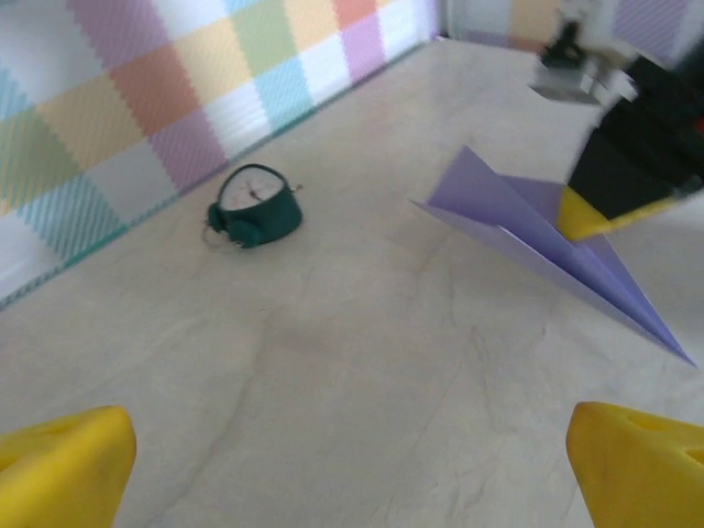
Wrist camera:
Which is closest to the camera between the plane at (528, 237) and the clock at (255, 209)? the plane
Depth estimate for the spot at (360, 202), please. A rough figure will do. 51 centimeters
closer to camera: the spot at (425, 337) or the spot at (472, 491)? the spot at (472, 491)
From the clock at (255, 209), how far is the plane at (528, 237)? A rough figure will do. 27 centimeters
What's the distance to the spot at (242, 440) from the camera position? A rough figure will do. 34 centimeters
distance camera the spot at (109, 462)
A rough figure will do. 8 centimeters
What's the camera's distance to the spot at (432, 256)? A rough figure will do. 43 centimeters
